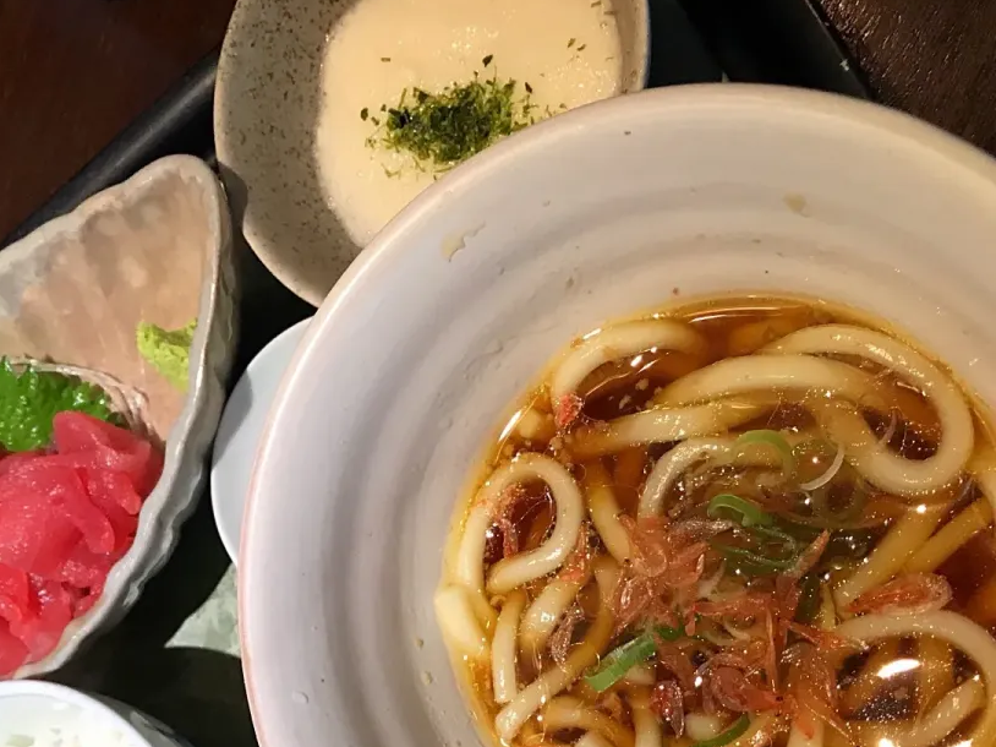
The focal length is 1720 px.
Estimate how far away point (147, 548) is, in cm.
44.0
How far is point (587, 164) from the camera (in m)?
0.338
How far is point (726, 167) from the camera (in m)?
0.339
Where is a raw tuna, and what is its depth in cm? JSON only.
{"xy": [16, 545], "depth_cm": 46.1}
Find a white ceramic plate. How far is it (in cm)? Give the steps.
Location: (246, 432)
Edges: (229, 557), (302, 320)
Size in pixels = sqrt((302 - 229)^2 + (557 - 320)^2) = 248 px
True size ≈ 6.5 cm
Distance = focal length * true size / size in pixels = 1720 * 6.5 / 248 = 45.1 cm
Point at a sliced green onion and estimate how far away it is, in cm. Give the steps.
Location: (629, 656)
Edges: (587, 683), (683, 626)
Size in pixels = sqrt((683 - 587)^2 + (683 - 626)^2) = 112 px
True size ≈ 2.5 cm
Distance = focal length * true size / size in pixels = 1720 * 2.5 / 112 = 38.4 cm
